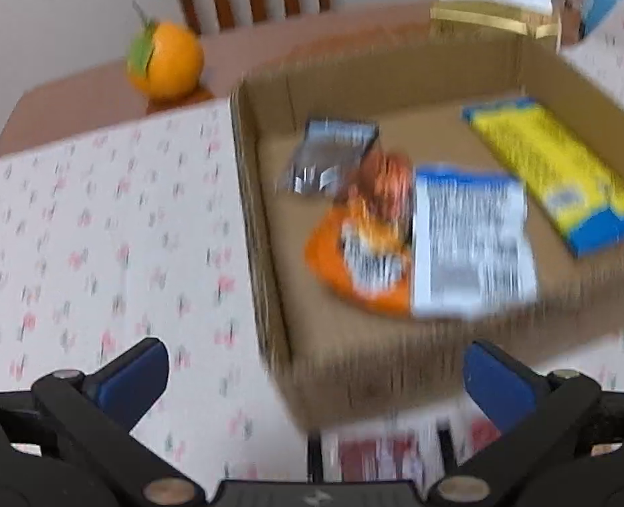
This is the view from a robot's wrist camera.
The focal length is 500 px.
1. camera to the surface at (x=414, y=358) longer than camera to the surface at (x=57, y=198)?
no
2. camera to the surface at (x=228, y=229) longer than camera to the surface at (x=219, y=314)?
yes
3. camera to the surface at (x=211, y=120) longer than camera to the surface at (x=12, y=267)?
yes
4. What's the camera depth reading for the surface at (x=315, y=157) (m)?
approximately 0.342 meters
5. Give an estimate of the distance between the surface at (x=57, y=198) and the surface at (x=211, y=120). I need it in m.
approximately 0.159 meters
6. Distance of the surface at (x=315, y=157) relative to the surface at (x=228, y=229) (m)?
approximately 0.079 meters
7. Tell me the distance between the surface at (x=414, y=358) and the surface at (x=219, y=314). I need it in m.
approximately 0.144 meters
